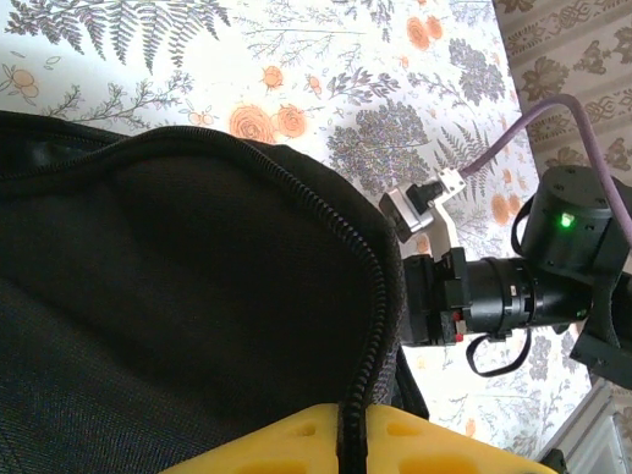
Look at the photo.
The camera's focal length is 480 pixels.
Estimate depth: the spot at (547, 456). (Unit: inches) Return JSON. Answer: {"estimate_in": 22.5}
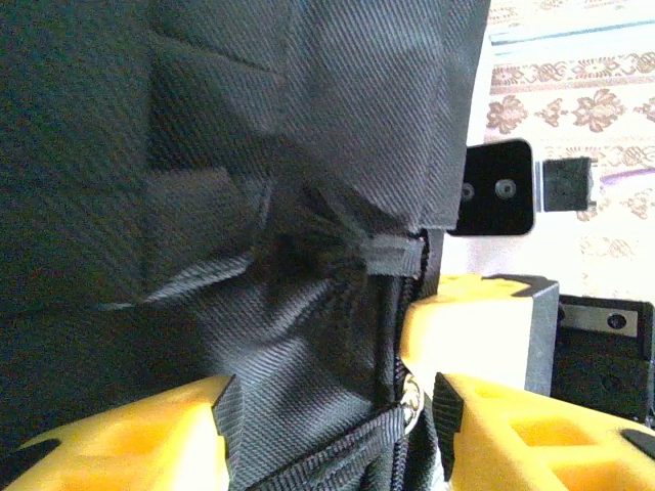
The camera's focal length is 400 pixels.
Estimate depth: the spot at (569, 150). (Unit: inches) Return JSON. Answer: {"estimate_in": 25.2}
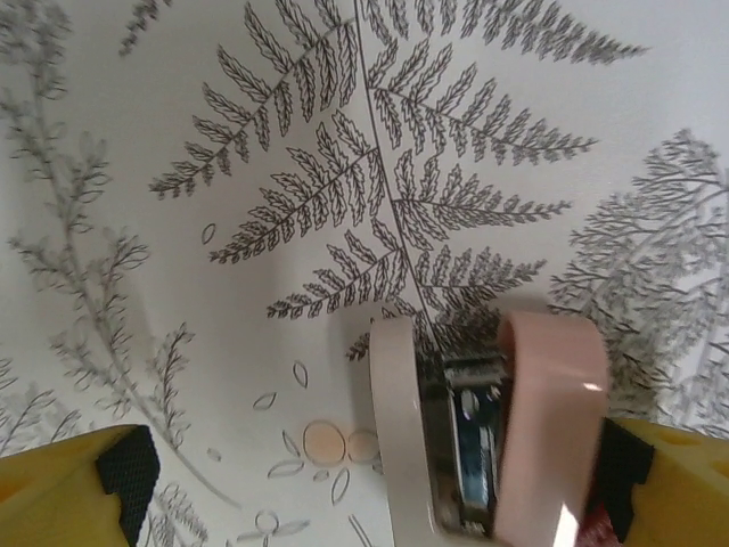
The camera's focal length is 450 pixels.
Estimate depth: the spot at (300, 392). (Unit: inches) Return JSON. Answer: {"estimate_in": 4.2}
